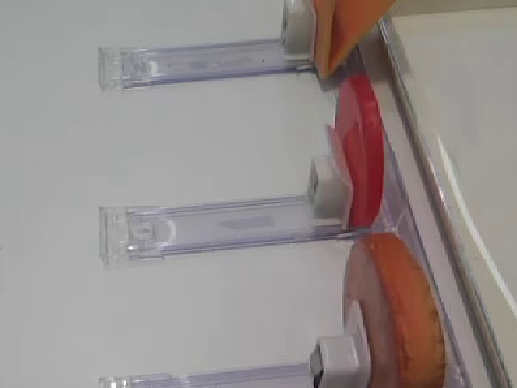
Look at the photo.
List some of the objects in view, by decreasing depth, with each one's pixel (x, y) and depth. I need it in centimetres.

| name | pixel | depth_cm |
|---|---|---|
| clear plastic rail | [119, 68] | 46.6 |
| orange toy cheese slice | [341, 25] | 42.2 |
| clear plastic rail | [126, 233] | 38.5 |
| red toy tomato | [358, 124] | 33.0 |

